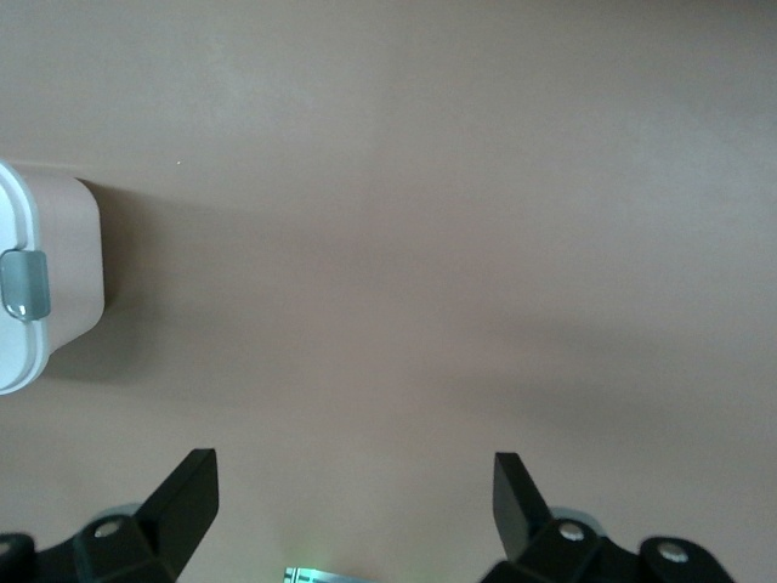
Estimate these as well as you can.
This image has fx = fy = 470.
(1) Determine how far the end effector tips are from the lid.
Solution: about 40.1 cm
